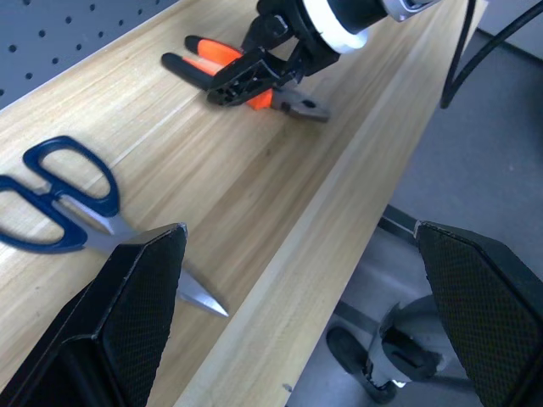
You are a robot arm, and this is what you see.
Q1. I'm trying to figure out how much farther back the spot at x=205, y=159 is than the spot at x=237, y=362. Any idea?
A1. 2.4 inches

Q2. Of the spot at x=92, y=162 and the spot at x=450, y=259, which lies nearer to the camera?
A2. The spot at x=450, y=259

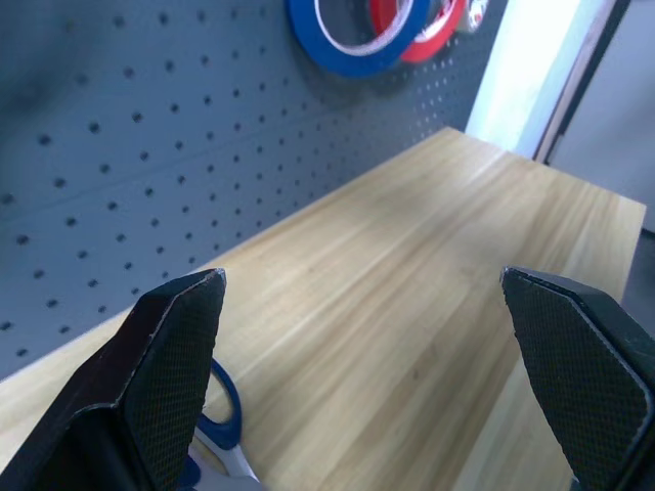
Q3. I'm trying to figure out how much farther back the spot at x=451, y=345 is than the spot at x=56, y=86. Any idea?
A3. 4.4 inches

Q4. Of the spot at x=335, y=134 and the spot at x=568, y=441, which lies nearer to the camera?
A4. The spot at x=568, y=441

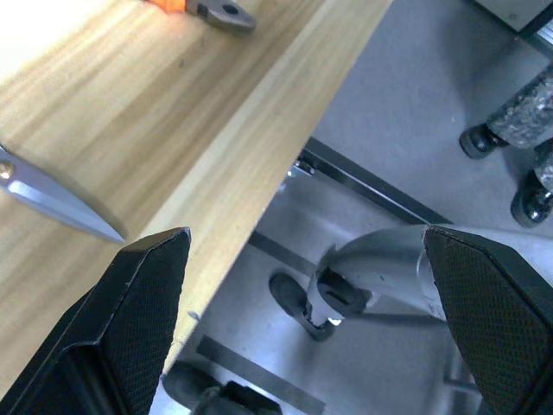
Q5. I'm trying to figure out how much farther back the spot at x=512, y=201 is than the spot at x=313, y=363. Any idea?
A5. 16.2 inches

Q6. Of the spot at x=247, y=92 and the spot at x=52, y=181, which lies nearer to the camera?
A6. The spot at x=52, y=181

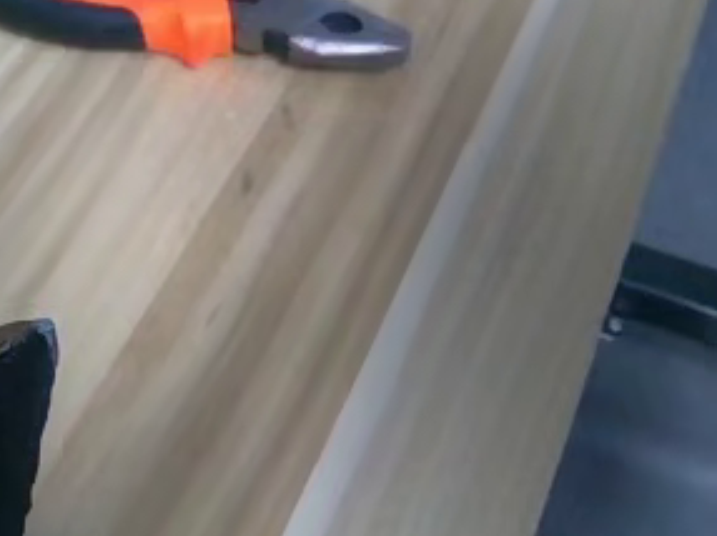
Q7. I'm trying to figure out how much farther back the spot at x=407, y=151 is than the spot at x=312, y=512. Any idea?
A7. 2.2 inches

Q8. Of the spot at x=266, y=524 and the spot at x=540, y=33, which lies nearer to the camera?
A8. The spot at x=266, y=524

